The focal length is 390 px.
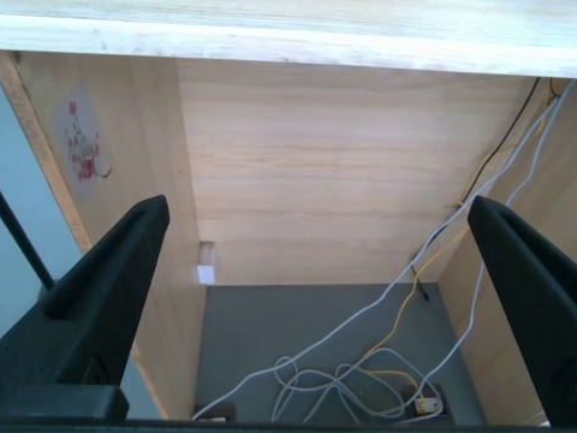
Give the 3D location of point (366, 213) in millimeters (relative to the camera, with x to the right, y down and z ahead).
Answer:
(204, -6, 1054)

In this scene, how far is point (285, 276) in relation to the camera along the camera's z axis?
1.211m

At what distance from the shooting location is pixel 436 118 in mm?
868

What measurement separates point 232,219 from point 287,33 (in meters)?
0.839

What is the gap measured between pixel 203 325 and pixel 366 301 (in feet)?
1.588

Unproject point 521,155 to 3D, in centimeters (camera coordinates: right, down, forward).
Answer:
(52.9, -13.7, 91.4)

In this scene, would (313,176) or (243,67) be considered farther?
(313,176)

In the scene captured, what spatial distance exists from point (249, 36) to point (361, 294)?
43.39 inches

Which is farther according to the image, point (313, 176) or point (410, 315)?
point (410, 315)

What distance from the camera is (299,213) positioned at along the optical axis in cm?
103.6

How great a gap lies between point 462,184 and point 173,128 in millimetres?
701

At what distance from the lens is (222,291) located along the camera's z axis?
120.6cm

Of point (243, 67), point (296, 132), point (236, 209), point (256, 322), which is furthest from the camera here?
point (256, 322)

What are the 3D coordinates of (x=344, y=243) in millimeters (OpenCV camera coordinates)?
(158, 78, 1131)

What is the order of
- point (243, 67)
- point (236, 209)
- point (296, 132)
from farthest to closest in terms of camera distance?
1. point (236, 209)
2. point (296, 132)
3. point (243, 67)

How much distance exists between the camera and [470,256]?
1.110 meters

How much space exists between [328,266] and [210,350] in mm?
408

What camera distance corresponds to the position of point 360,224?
3.540 feet

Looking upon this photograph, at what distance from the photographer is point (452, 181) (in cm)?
99.6

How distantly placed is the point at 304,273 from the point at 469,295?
1.532ft

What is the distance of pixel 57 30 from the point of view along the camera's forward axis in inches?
8.20

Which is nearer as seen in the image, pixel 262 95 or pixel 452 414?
pixel 262 95

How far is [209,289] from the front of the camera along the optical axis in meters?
1.209
